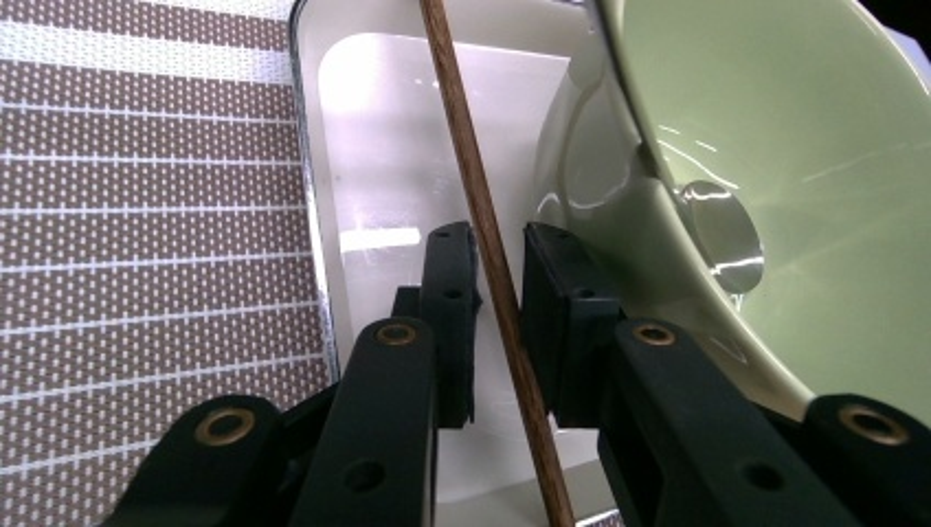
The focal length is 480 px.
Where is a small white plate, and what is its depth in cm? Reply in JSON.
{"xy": [374, 141], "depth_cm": 13.2}
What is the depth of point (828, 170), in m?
0.14
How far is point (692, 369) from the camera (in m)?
0.06
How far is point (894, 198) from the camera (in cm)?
13.4
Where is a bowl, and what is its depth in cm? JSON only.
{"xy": [791, 132], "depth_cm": 14.6}
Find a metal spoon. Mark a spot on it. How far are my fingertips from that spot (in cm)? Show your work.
Where the fingertips would meet: pixel (507, 272), depth: about 11.2 cm
Metal spoon: pixel (721, 225), depth: about 14.8 cm
Forward = object depth - fingertip depth = 14.8 - 11.2 = 3.6 cm
Right of the fingertips: about 7.0 cm
Down from the fingertips: about -1.4 cm
Total distance = sqrt(forward^2 + right^2 + down^2) = sqrt(3.6^2 + 7.0^2 + (-1.4)^2) = 8.0 cm
